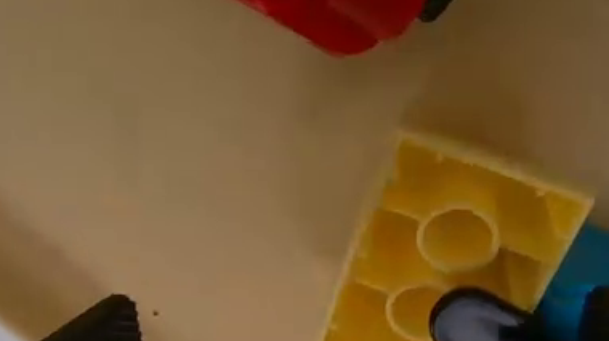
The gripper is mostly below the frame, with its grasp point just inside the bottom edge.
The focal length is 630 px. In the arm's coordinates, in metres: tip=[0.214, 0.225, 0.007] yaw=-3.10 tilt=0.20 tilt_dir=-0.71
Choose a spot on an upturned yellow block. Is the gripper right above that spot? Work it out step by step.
Upturned yellow block: at (377, 293)
Going straight down, the gripper lands at: (373, 272)
Gap right in the picture ≈ 0.000 m
Gap up in the picture ≈ -0.008 m
Picture right, in the arm's axes = (cos(yaw), sin(yaw)) = (cos(-3.10), sin(-3.10)) = (-0.999, -0.042)
Picture up, in the arm's axes = (-sin(yaw), cos(yaw)) = (0.042, -0.999)
Move = gap right · picture right + gap up · picture up = 0.000 · (-0.999, -0.042) + (-0.008) · (0.042, -0.999) = (0.000, 0.008) m
Target = tip + move = (0.214, 0.225) + (0.000, 0.008) = (0.214, 0.233) m
Distance to move = √(0.000² + 0.008²) = 0.008 m
Lined up (within 0.02 m)? 0.008 < 0.02, so yes
